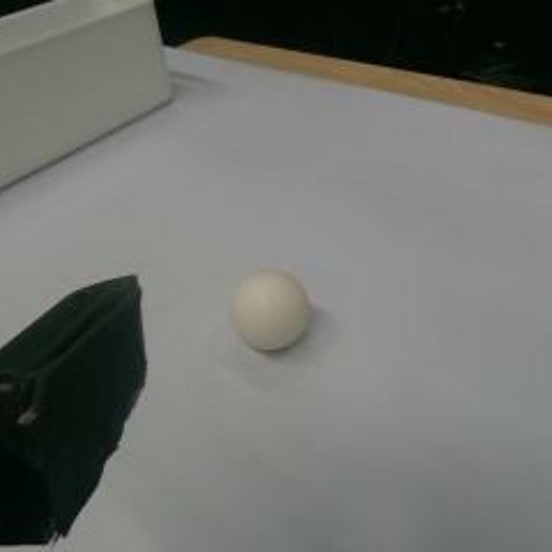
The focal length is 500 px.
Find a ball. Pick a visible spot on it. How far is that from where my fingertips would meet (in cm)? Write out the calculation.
Where the fingertips would meet: pixel (344, 304), depth ≈ 11.2 cm
Ball: pixel (272, 311), depth ≈ 23.2 cm
Ahead = object depth - fingertip depth = 23.2 - 11.2 = 12.0 cm
Right of the fingertips ≈ -2.4 cm
Down from the fingertips ≈ 1.0 cm
Distance = √(ahead² + right² + down²) = √(12.0² + (-2.4)² + 1.0²) = 12.3 cm
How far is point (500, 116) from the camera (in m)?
0.454
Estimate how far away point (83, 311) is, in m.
0.075
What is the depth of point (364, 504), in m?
0.196
